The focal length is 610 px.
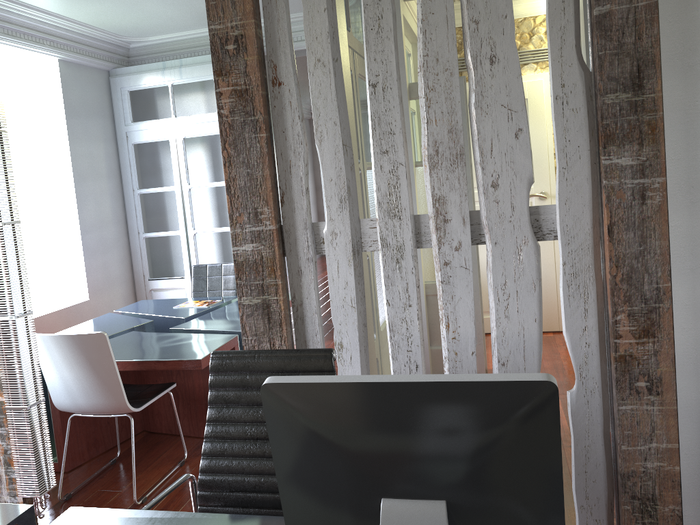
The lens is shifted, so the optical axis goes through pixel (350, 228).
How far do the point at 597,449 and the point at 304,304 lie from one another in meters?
1.12

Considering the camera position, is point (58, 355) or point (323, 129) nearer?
point (323, 129)

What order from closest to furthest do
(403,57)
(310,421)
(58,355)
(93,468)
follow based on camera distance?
(310,421) < (58,355) < (93,468) < (403,57)

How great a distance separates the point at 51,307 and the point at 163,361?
2.40 metres

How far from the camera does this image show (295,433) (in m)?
1.02

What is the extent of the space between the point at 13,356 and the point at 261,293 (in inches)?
47.6

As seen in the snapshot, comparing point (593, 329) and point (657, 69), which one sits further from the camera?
point (593, 329)

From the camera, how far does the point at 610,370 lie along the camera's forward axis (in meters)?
2.01

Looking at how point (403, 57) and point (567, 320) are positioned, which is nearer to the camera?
point (567, 320)

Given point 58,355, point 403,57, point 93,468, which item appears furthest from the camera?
point 403,57

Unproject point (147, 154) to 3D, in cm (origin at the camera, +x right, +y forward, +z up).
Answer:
(-208, 623, 76)

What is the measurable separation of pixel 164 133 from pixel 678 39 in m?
4.83

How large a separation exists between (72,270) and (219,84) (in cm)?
387

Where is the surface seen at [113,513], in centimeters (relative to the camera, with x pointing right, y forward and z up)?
(-62, 158, -74)

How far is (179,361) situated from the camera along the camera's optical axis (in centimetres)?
325

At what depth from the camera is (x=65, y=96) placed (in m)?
5.23

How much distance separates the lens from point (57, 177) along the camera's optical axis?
5296mm

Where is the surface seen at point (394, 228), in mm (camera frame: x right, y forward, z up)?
(154, 2115, 0)

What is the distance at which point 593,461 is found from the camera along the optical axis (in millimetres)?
2039

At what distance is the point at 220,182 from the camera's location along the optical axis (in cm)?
569

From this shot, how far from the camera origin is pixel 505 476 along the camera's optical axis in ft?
3.13

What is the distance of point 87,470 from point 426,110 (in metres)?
2.92

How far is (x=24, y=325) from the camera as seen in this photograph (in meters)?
2.63
